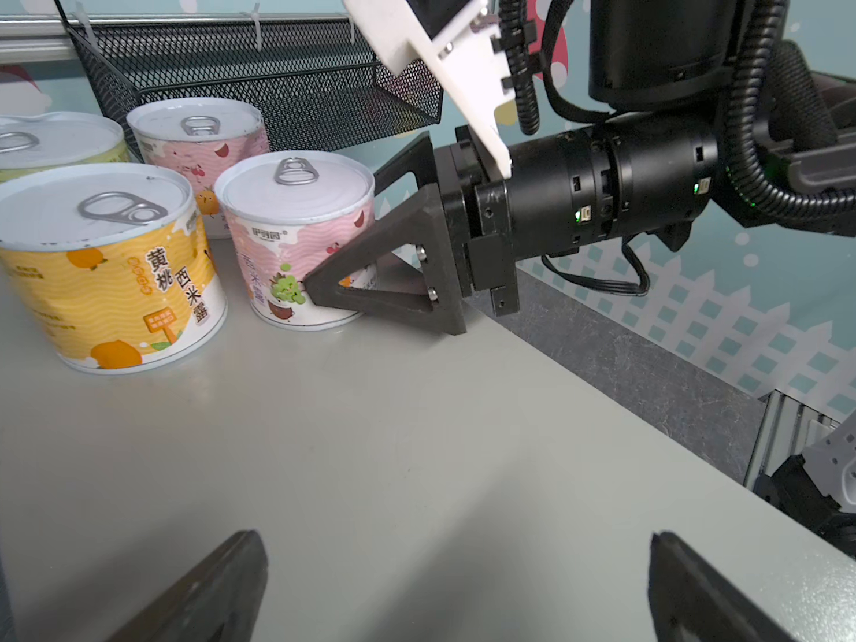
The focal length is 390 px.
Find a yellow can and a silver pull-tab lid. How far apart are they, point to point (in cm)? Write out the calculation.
Yellow can: pixel (93, 234), depth ≈ 14.8 cm
Silver pull-tab lid: pixel (139, 212), depth ≈ 16.3 cm
Offset in the image plane ≈ 1.4 cm
Depth offset = 16.3 − 14.8 = 1.5 cm
Total distance = √(offset in the image plane² + depth offset²) = √(1.4² + 1.5²) = 2.1 cm
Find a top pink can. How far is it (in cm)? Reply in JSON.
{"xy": [197, 133], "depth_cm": 23.2}
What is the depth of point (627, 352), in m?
0.758
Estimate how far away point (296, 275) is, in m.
0.187
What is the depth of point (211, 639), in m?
0.080
